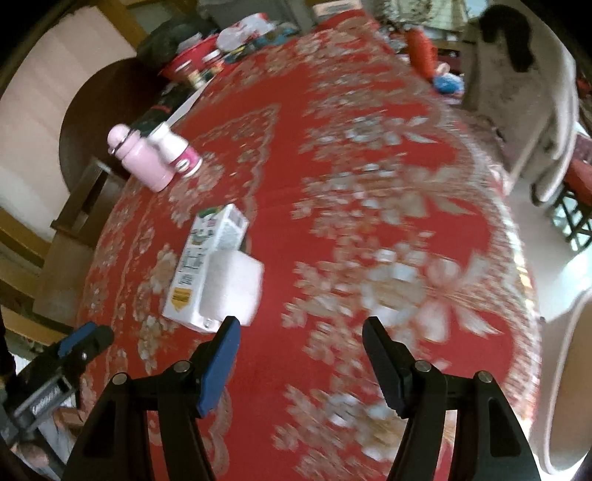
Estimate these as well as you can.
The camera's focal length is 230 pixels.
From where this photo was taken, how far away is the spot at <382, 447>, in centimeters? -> Roughly 11.2 centimeters
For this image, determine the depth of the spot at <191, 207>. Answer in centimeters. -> Roughly 30.1 centimeters
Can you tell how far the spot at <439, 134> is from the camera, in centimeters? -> Roughly 20.2 centimeters
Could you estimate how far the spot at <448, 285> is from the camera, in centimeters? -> Roughly 14.4 centimeters
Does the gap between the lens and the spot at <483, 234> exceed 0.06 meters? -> Yes
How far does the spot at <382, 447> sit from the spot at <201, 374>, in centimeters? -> Roughly 13.5 centimeters
